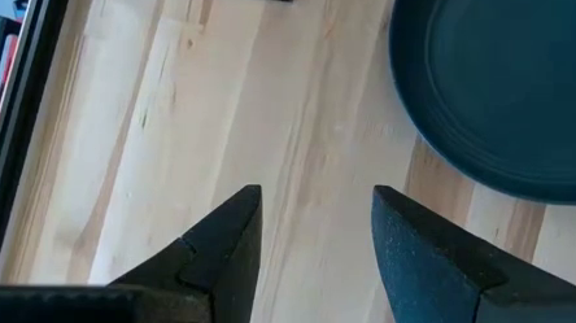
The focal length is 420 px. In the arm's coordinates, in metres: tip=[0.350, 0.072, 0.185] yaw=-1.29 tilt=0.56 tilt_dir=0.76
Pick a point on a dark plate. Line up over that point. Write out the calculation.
Dark plate: at (545, 17)
Where the gripper would land: (376, 196)
Gap right in the image ≈ 0.112 m
Gap up in the image ≈ 0.114 m
Image right, in the arm's axes = (cos(yaw), sin(yaw)) = (cos(-1.29), sin(-1.29)) = (0.277, -0.961)
Image up, in the arm's axes = (-sin(yaw), cos(yaw)) = (0.961, 0.277)
Move = gap right × image right + gap up × image up = 0.112 × (0.277, -0.961) + 0.114 × (0.961, 0.277) = (0.141, -0.076) m
Goal = tip + move = (0.350, 0.072) + (0.141, -0.076) = (0.491, -0.004) m
Length of the move = √(0.141² + (-0.076)²) = 0.160 m
Lined up before moving (within 0.02 m)? 0.160 ≥ 0.02, so no
